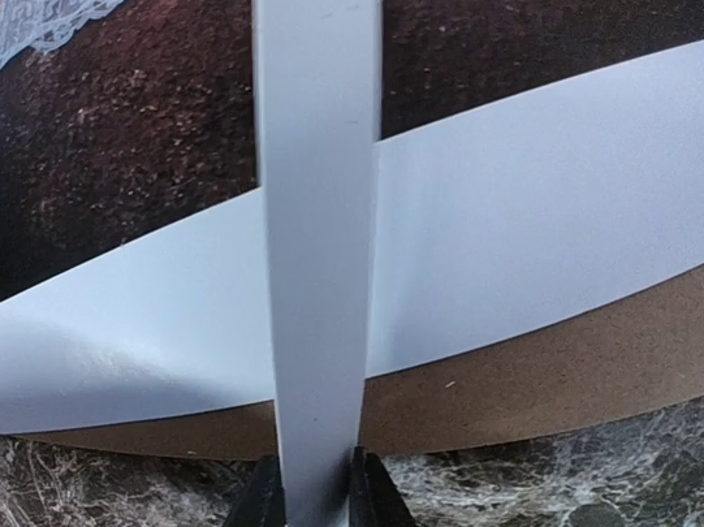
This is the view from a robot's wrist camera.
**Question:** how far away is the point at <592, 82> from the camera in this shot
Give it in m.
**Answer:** It's about 0.081 m away.

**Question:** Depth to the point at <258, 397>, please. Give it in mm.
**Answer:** The camera is 108 mm from the point at <258, 397>.

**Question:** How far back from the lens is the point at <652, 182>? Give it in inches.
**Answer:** It's about 3.3 in away.

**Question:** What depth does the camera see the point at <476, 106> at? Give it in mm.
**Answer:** About 86 mm.

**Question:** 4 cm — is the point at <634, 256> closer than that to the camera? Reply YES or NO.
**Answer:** NO

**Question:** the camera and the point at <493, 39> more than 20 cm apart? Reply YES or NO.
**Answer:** NO

